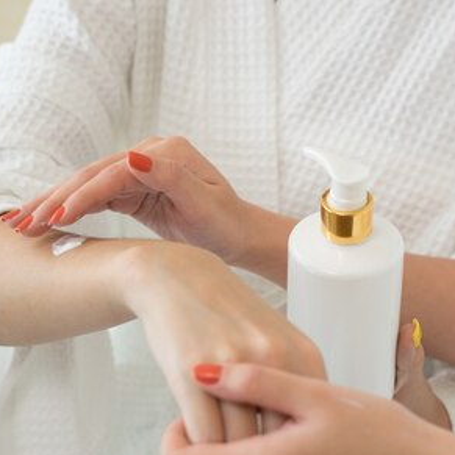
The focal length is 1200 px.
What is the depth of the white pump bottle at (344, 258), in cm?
84.1
